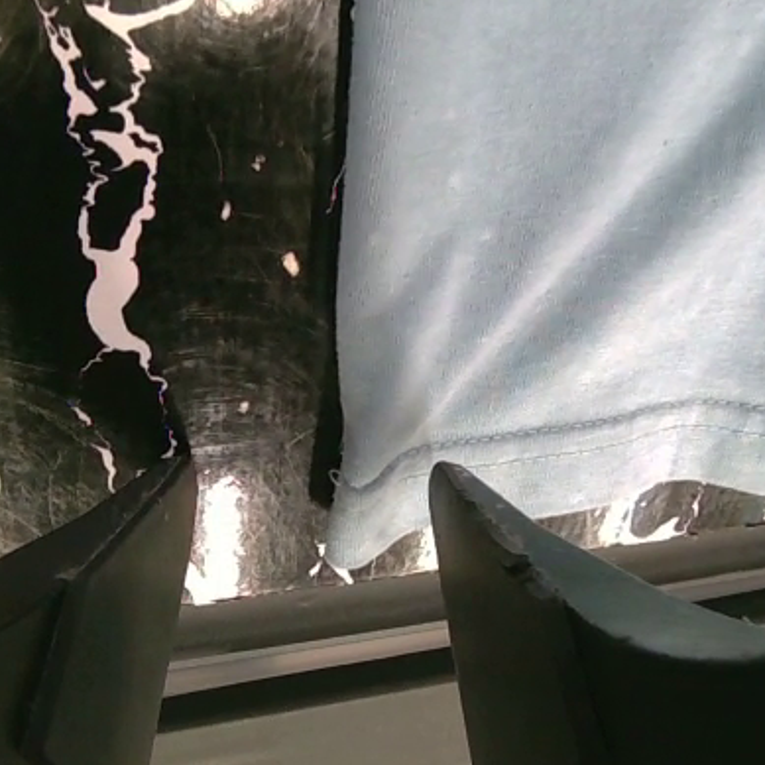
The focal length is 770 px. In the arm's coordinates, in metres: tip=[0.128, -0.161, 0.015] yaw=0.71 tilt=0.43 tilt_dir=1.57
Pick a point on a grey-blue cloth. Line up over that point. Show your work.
Grey-blue cloth: pixel (644, 236)
Spot straight below the gripper: (295, 454)
Offset right in the image ≈ 0.071 m
Offset up in the image ≈ 0.041 m
Image right, in the arm's axes = (cos(yaw), sin(yaw)) = (cos(0.71), sin(0.71)) = (0.758, 0.652)
Image up, in the arm's axes = (-sin(yaw), cos(yaw)) = (-0.652, 0.758)
Move = offset right × image right + offset up × image up = 0.071 × (0.758, 0.652) + 0.041 × (-0.652, 0.758) = (0.027, 0.077) m
Target = tip + move = (0.128, -0.161) + (0.027, 0.077) = (0.155, -0.084) m
Distance to move = √(0.027² + 0.077²) = 0.082 m
Lined up to begin with (within 0.02 m)? 0.082 ≥ 0.02, so no
